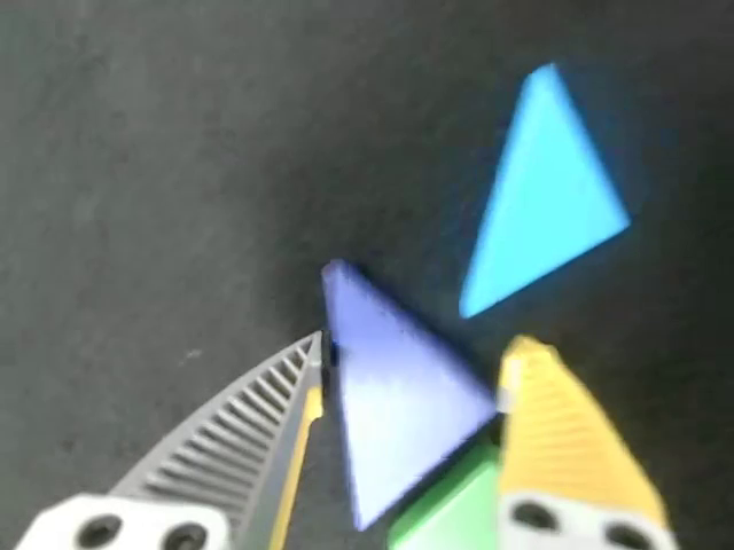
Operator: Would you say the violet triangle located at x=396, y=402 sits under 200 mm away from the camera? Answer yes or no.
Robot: yes
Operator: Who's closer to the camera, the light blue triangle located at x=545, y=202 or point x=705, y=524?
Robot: The light blue triangle located at x=545, y=202 sits closer.
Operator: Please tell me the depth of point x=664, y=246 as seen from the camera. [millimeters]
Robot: 111 mm, roughly.
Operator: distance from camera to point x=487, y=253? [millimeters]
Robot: Roughly 116 mm from the viewpoint.
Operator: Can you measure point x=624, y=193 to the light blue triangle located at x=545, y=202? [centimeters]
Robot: That's roughly 1.6 cm.
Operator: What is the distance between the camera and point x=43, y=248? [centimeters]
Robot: 12.8 cm, roughly.
